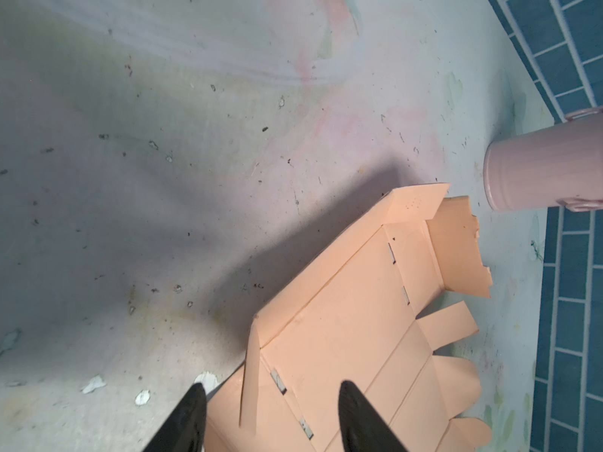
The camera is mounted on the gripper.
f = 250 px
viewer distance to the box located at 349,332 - 8.1 inches
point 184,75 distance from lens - 5.5 inches
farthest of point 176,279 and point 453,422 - point 453,422
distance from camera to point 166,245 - 5.0 inches
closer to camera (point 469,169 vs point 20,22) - point 20,22
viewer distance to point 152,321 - 4.8 inches
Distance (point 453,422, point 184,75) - 16.0 inches
